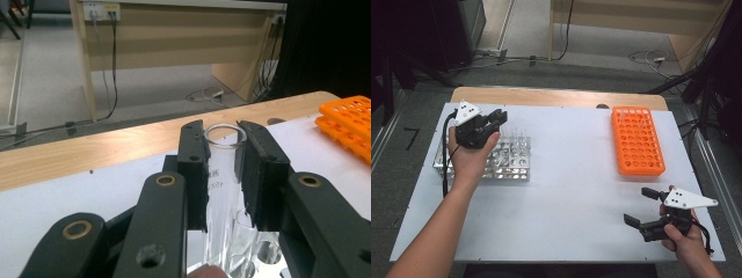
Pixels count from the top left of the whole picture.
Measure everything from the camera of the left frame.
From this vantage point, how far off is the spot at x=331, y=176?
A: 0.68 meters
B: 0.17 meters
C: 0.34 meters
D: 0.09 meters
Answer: C
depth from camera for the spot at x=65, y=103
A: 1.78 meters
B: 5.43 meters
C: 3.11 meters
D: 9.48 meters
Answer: A
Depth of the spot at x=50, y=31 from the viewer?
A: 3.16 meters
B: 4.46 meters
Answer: A
